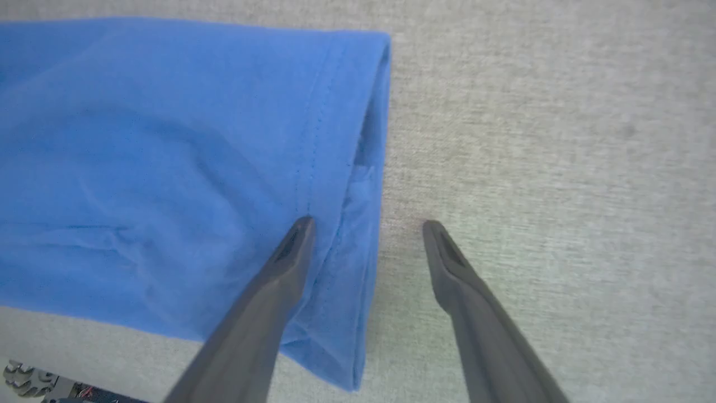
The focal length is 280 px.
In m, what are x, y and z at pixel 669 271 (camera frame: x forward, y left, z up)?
(0.098, -0.115, -0.026)

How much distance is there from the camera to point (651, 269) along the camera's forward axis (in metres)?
0.10

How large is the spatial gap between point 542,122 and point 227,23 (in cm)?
12.0

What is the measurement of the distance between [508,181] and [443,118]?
32 millimetres

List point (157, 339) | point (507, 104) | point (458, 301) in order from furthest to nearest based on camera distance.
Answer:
point (157, 339)
point (507, 104)
point (458, 301)

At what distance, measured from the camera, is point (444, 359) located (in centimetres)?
11.1

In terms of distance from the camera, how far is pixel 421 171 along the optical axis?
0.332ft

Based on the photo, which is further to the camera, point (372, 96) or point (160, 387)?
point (160, 387)

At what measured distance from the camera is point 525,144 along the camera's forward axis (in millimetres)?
96

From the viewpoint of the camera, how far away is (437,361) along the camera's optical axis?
111 mm

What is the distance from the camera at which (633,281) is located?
0.328 ft

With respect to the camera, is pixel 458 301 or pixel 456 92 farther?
pixel 456 92

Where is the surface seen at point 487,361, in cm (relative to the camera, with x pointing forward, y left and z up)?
(6.0, -2.8, -3.5)

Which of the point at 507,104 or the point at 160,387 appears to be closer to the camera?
the point at 507,104

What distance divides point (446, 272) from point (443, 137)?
1.87 inches

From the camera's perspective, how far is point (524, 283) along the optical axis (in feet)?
0.34

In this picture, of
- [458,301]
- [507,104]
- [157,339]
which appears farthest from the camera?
[157,339]

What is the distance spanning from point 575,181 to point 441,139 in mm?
49

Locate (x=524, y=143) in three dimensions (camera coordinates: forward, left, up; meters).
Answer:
(0.096, -0.058, 0.020)

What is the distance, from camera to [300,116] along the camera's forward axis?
0.10 metres

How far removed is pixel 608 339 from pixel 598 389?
0.076 ft

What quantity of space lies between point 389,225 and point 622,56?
99 millimetres

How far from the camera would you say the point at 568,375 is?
108 mm
